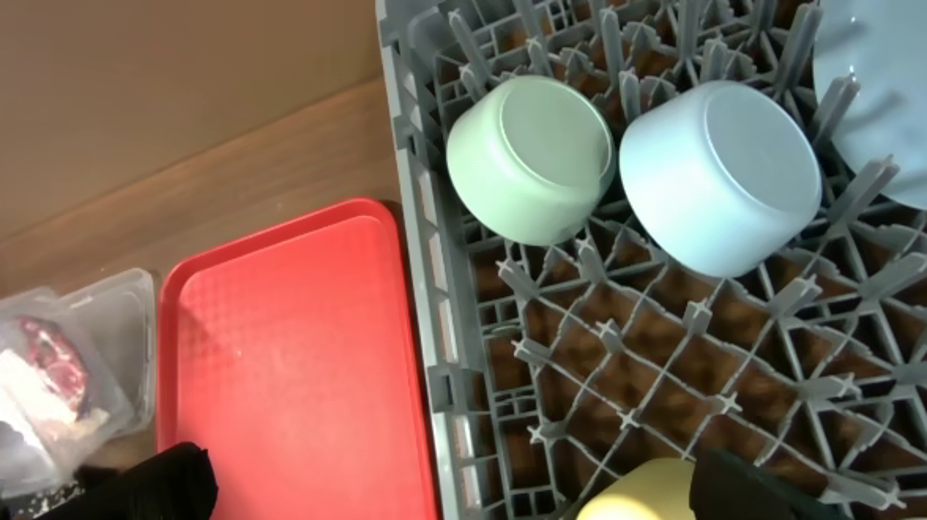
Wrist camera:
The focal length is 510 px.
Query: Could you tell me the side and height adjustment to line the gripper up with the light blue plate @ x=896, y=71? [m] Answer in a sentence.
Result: You point straight at the light blue plate after moving 0.259 m to the right and 0.061 m up.
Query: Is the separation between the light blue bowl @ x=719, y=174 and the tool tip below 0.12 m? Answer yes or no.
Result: No
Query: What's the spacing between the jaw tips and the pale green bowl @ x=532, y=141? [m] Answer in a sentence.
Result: The pale green bowl @ x=532, y=141 lies roughly 0.264 m from the fingertips.
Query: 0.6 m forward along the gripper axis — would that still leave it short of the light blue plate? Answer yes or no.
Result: No
